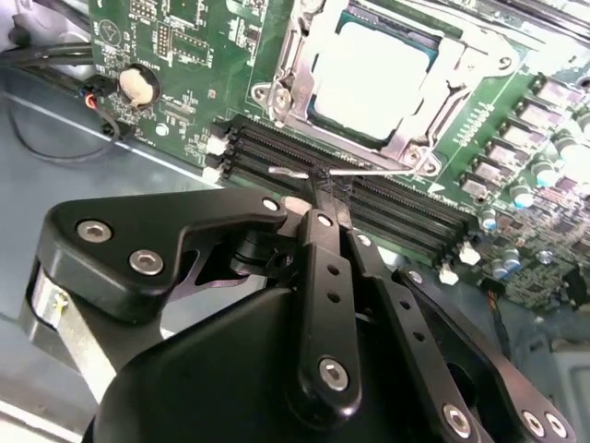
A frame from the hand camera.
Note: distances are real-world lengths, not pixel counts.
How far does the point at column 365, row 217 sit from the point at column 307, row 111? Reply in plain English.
About 7.3 cm, straight-line.

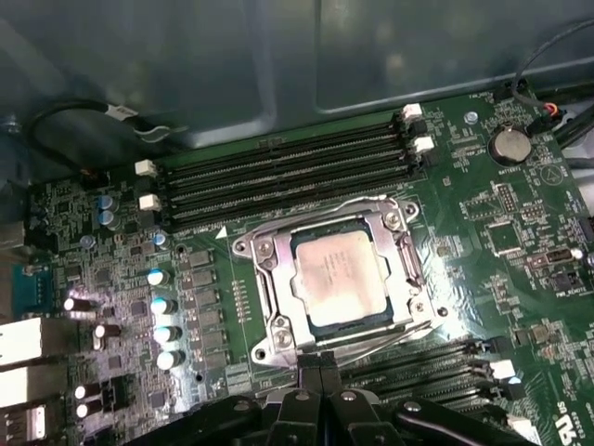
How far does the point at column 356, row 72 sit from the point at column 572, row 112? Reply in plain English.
About 15.2 cm, straight-line.

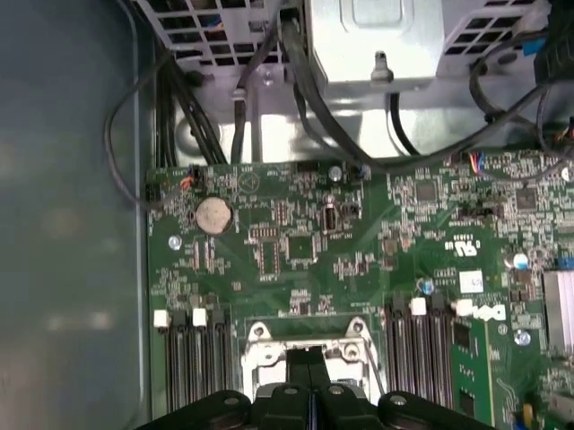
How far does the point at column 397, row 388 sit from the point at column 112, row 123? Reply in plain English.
About 20.8 cm, straight-line.

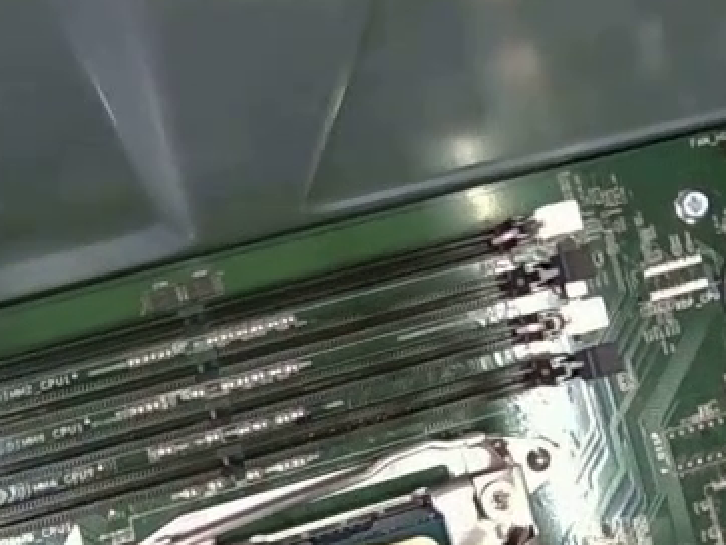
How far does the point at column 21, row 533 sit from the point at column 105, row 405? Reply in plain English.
About 3.2 cm, straight-line.

